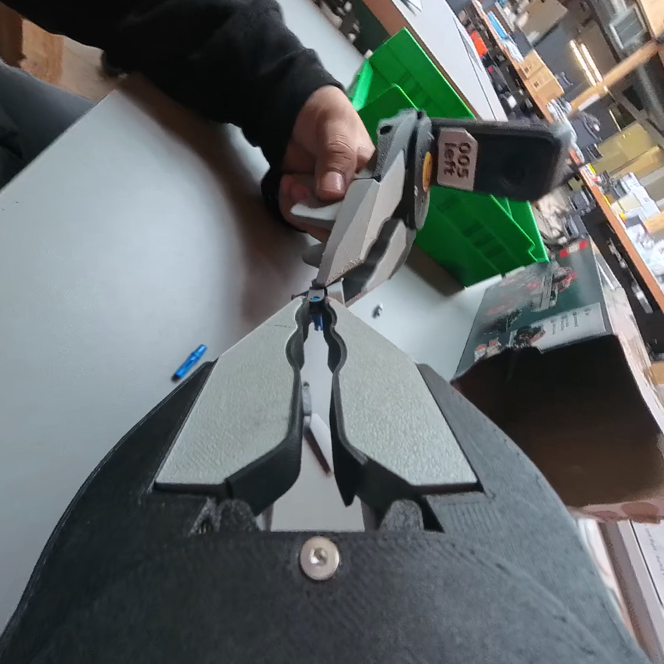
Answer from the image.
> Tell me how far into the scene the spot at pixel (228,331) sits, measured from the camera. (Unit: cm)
20.8 cm
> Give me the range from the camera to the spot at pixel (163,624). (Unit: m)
0.042 m
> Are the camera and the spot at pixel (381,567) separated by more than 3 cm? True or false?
True
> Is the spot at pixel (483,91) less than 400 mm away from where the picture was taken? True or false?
False
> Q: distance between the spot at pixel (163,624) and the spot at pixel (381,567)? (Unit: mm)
30 mm
